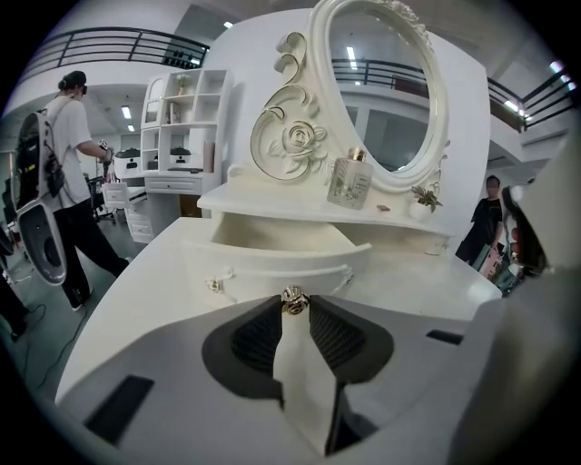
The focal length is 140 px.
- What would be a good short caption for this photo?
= Gripper at a white vanity table
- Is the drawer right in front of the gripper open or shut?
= It is open.
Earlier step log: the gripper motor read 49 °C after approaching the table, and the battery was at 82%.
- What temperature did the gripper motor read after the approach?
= The gripper motor read 49 °C.
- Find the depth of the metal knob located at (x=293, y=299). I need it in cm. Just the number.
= 10.4
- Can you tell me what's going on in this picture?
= A gripper is at the ornate knob of a white vanity table with an oval mirror, while people stand in the room behind it.
